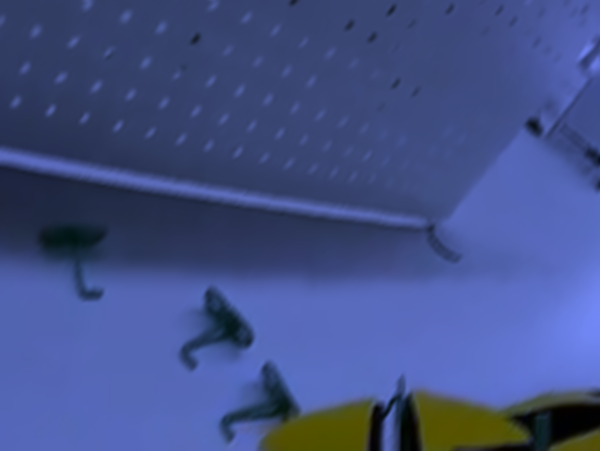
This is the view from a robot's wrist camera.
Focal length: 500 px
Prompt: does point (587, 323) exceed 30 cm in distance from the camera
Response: Yes

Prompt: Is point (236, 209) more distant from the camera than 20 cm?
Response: Yes

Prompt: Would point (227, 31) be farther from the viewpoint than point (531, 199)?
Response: No

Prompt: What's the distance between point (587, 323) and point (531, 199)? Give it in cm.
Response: ~41.4 cm

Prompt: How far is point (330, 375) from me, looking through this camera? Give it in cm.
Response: ~33.1 cm

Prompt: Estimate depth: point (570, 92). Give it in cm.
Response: ~372.9 cm

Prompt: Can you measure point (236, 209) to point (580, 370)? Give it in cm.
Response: ~43.6 cm

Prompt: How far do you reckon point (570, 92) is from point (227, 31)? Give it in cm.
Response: ~429.6 cm

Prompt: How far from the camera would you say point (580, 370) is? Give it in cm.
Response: ~50.7 cm

